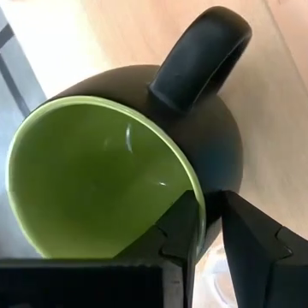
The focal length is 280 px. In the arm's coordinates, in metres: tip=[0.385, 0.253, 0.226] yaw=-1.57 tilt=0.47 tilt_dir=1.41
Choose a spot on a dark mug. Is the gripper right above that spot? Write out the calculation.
Dark mug: pixel (127, 167)
Where the gripper would land: (264, 151)
Offset right in the picture ≈ -0.057 m
Offset up in the picture ≈ 0.002 m
Picture right, in the arm's axes = (cos(yaw), sin(yaw)) = (cos(-1.57), sin(-1.57)) = (0.001, -1.000)
Picture up, in the arm's axes = (-sin(yaw), cos(yaw)) = (1.000, 0.001)
Move = offset right * picture right + offset up * picture up = -0.057 * (0.001, -1.000) + 0.002 * (1.000, 0.001) = (0.002, 0.057) m
Goal = tip + move = (0.385, 0.253) + (0.002, 0.057) = (0.387, 0.310) m
Length of the move = sqrt(0.002^2 + 0.057^2) = 0.057 m
Lined up (within 0.02 m)? 0.057 >= 0.02, so no
